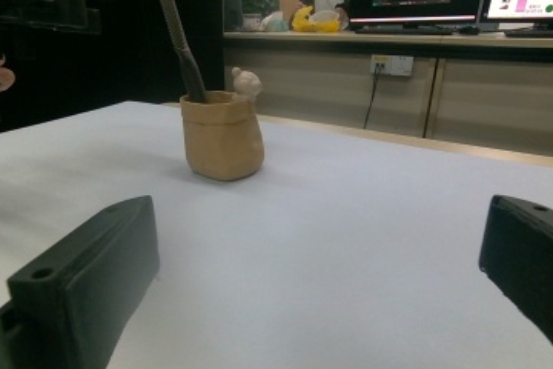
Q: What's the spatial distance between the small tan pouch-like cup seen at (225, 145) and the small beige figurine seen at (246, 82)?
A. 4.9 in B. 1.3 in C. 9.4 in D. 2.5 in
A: D. 2.5 in
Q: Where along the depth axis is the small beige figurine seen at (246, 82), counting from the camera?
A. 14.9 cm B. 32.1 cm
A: B. 32.1 cm
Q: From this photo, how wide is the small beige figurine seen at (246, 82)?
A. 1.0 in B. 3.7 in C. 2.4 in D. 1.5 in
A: A. 1.0 in
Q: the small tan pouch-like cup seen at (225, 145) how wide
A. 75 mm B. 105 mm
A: A. 75 mm
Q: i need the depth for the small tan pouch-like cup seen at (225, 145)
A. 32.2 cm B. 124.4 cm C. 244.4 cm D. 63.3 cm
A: A. 32.2 cm
